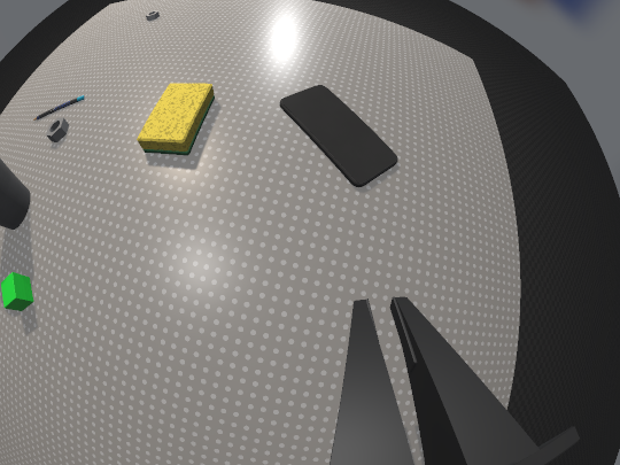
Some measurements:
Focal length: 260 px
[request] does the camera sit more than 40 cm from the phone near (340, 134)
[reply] no
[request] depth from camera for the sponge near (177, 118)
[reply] around 23.2 cm
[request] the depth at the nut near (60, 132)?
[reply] around 22.4 cm
